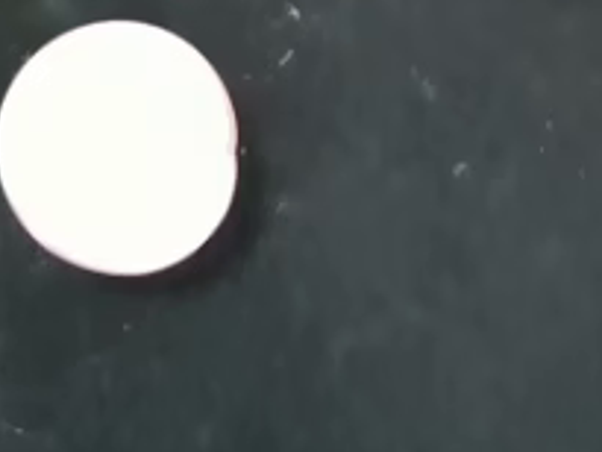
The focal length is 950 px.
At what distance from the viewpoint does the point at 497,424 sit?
0.961ft

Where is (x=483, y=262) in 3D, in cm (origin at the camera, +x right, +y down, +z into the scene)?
(5.6, 1.1, 30.2)

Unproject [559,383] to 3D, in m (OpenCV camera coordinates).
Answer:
(0.078, 0.047, 0.301)

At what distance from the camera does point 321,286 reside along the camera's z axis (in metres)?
0.29

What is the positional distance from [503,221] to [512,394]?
0.174ft

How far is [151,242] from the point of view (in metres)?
0.25

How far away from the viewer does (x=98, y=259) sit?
0.25 metres

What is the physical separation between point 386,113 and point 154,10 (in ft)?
0.26

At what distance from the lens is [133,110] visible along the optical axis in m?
0.25

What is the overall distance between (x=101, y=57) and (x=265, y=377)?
4.03 inches

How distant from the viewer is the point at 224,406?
0.896 ft

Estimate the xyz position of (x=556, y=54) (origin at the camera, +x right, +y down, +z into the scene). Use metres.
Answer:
(0.085, -0.059, 0.324)

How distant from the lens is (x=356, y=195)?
295 millimetres

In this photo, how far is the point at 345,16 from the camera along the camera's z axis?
30.7 centimetres

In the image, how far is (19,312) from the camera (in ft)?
0.87
